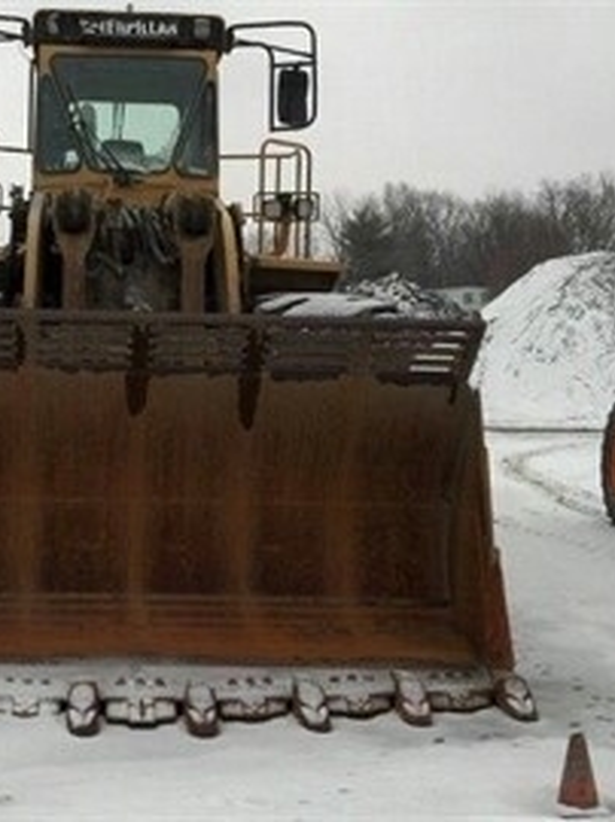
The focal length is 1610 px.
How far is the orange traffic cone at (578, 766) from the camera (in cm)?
482.4
